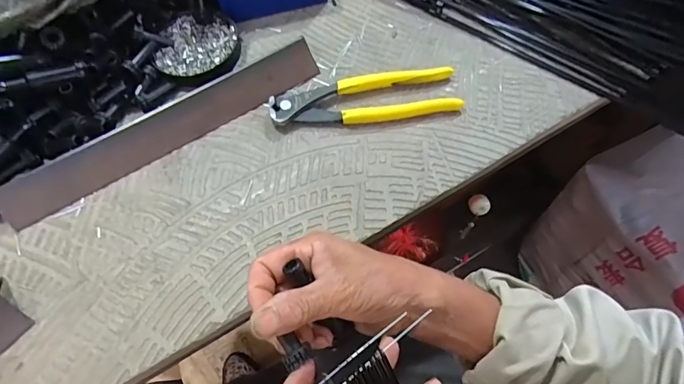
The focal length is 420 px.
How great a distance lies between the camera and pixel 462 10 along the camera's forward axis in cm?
42.7

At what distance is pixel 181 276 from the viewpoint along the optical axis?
31.7 cm

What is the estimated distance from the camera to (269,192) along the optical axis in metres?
0.345

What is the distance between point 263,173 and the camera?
13.89 inches

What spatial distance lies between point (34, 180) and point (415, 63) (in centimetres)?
34.1

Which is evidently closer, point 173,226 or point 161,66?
point 173,226

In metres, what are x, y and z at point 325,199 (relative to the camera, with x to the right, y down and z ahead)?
(-0.014, 0.006, 0.340)

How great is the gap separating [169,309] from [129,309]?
30 mm

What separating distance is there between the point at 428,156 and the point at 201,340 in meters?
0.225

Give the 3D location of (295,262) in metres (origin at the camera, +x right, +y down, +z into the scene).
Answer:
(-0.029, 0.043, 0.258)

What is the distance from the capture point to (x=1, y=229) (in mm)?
340

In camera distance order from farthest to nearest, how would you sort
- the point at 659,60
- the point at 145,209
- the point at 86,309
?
1. the point at 659,60
2. the point at 145,209
3. the point at 86,309

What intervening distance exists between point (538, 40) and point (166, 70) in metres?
0.355

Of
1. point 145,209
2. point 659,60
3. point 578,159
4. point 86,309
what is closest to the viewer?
point 86,309

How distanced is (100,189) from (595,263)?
2.932 feet

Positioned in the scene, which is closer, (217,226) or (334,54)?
(217,226)

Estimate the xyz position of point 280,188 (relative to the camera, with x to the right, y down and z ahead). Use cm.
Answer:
(-5.0, -0.3, 34.6)

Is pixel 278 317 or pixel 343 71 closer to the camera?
pixel 278 317

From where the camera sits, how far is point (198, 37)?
0.420 metres

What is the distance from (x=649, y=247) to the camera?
0.732 m

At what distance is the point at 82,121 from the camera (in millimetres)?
367

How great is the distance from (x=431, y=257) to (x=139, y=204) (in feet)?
2.618

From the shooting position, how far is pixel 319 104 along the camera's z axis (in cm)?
38.4
